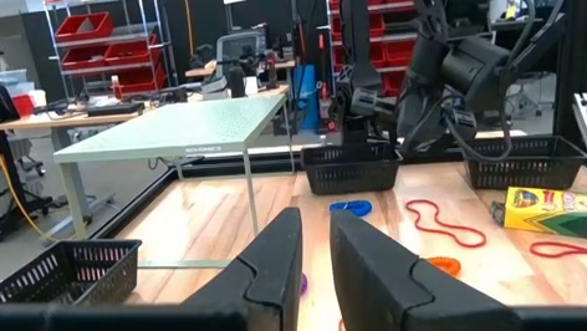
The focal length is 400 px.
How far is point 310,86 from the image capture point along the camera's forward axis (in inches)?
151.77

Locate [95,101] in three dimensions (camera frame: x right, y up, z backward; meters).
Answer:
(-1.261, 0.408, -2.504)

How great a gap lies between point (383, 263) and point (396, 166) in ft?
1.873

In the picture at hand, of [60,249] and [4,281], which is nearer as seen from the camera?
[4,281]

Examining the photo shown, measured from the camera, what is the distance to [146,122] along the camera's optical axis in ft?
1.949

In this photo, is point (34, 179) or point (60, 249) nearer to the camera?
point (60, 249)

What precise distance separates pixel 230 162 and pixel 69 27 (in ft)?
13.220

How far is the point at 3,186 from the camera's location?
253.6 centimetres

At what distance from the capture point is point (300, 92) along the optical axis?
3780 mm

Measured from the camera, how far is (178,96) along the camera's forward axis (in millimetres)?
2178

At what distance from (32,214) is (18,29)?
2.288 metres

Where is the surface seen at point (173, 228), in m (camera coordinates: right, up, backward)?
(-0.178, -0.093, -0.593)

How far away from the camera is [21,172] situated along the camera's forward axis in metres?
2.687

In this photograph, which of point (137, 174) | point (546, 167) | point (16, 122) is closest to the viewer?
point (546, 167)

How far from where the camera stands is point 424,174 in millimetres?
693

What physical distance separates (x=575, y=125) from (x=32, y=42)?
4.700m

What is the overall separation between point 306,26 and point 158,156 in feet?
12.714

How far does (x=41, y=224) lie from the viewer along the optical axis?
268.0 cm

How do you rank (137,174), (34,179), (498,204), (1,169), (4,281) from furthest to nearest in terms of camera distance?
1. (137,174)
2. (34,179)
3. (1,169)
4. (498,204)
5. (4,281)

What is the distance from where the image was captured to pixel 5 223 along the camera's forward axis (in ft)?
8.373

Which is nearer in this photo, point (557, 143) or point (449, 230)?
point (449, 230)

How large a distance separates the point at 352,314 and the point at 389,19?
13.112ft

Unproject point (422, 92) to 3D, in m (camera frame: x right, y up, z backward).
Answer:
(0.175, 0.100, -0.553)
